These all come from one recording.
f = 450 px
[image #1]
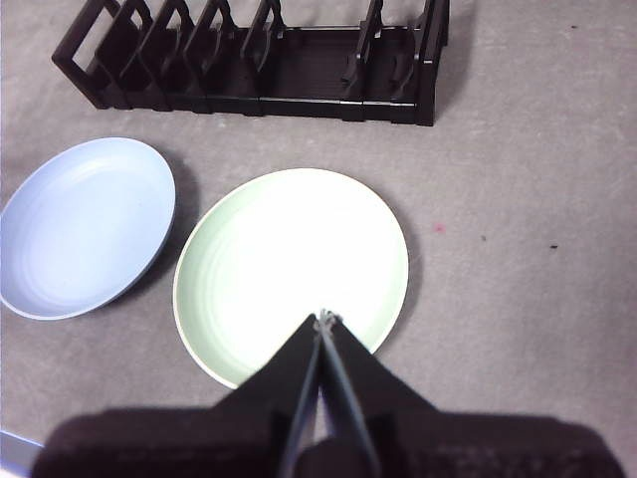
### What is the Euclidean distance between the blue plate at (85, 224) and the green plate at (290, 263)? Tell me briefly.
Looks like 22.8 cm.

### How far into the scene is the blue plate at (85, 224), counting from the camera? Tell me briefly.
46.5 cm.

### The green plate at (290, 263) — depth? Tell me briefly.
Maybe 40.2 cm.

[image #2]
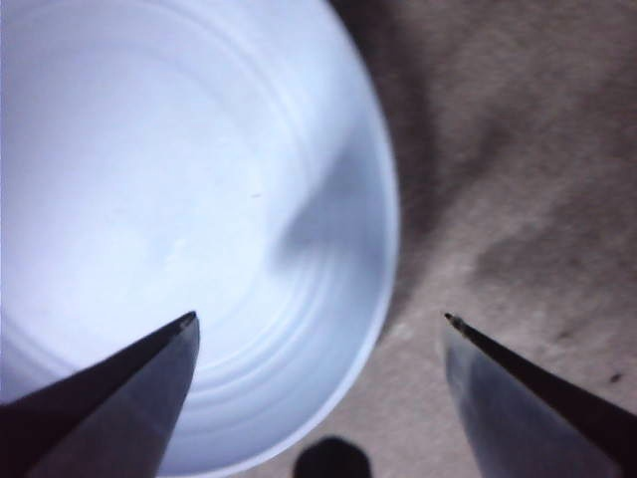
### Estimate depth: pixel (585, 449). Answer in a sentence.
It's about 7.4 cm away.

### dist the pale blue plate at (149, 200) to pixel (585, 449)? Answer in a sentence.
I get 14.2 cm.

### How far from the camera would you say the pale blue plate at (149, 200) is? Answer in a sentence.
I'd estimate 15.7 cm.

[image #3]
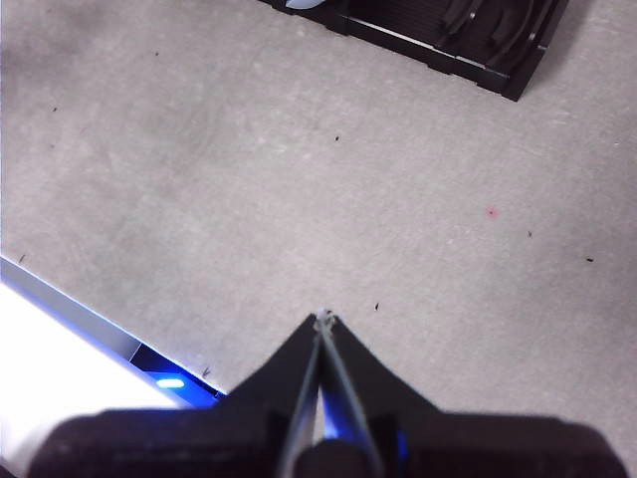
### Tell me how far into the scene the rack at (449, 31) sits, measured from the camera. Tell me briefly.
Close to 42.2 cm.

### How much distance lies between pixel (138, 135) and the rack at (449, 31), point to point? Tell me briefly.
Looks like 31.9 cm.

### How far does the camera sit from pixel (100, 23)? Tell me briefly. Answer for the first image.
Depth: 60.8 cm.

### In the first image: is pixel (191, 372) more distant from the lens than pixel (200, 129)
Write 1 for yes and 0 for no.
0

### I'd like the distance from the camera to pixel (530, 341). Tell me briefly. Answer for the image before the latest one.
Depth: 15.7 cm.

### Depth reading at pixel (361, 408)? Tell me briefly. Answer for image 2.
Close to 17.8 cm.

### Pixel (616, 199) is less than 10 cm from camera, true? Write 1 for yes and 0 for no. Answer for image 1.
0

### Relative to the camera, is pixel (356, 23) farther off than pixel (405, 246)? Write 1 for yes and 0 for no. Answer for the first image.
1

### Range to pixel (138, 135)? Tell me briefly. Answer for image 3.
Depth: 45.5 cm.

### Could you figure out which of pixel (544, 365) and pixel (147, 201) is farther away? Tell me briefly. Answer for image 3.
Looks like pixel (147, 201).

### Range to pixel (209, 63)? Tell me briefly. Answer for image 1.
Close to 49.7 cm.

